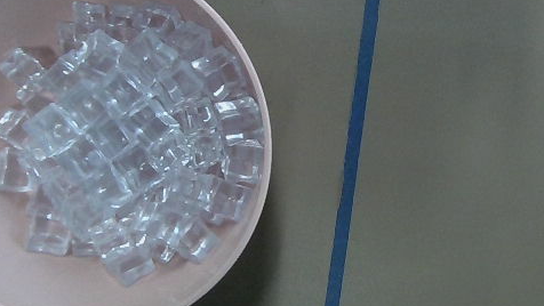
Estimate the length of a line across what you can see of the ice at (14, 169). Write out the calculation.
Real size ≈ 2.6 cm
Opposite edges: (10, 191), (18, 151)
Apparent size = √((18 - 10)² + (191 - 151)²) = 41 px
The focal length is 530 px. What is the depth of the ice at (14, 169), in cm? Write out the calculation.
Distance = focal length · real size / apparent size = 530 · 2.6 / 41 = 33.6 cm
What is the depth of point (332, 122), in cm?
36.8
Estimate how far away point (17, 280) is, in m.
0.312
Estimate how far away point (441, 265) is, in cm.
37.0
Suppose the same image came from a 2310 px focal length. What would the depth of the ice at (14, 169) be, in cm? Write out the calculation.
Distance = focal length · real size / apparent size = 2310 · 2.6 / 41 = 146.5 cm
